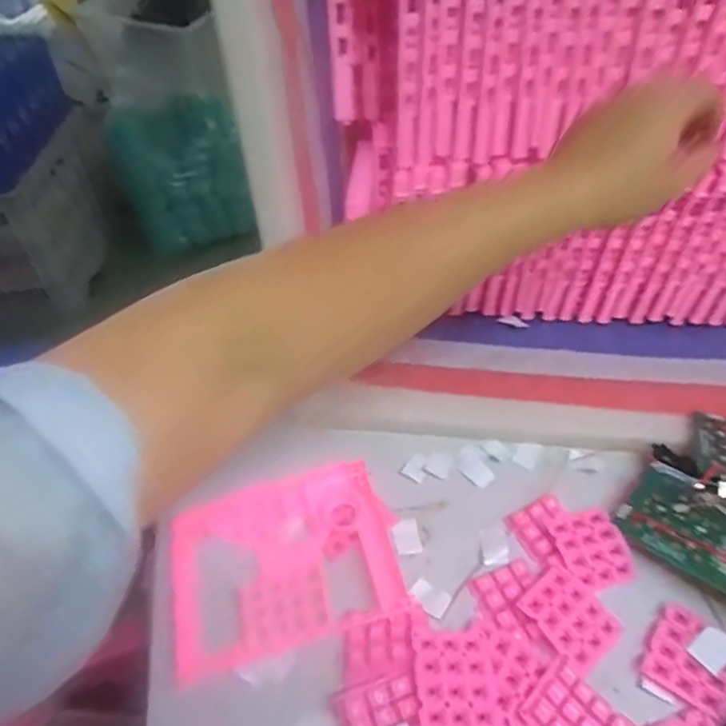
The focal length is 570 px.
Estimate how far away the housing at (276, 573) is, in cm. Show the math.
Edges: (173, 601), (395, 523)
Real size ≈ 17.9 cm
Size in the image = sqrt((395 - 173)^2 + (601 - 523)^2) = 235 px
Depth = focal length * real size / size in the image = 570 * 17.9 / 235 = 43.4 cm
